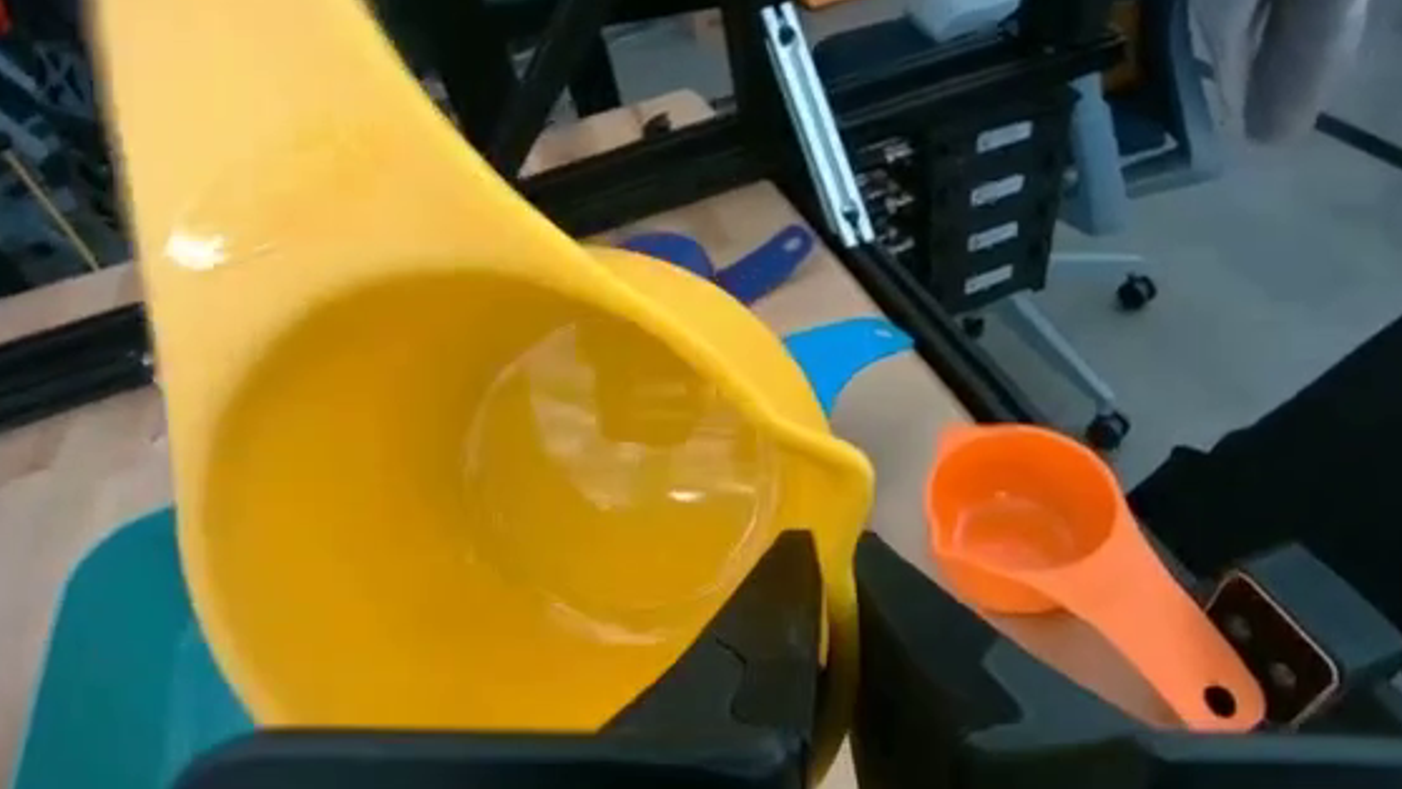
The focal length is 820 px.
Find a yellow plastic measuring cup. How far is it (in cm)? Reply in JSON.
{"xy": [503, 446], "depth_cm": 13.4}
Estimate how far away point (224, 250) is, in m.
0.088
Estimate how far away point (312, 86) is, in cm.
8.3
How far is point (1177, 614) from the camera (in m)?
0.270
